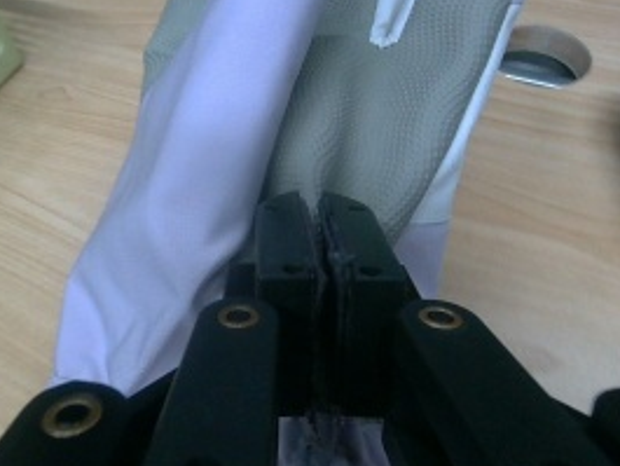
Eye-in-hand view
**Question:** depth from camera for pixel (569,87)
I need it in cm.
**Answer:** 26.2

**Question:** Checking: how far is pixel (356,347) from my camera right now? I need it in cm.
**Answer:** 8.3

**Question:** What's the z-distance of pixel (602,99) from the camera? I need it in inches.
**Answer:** 10.1

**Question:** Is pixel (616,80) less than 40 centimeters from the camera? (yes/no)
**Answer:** Yes

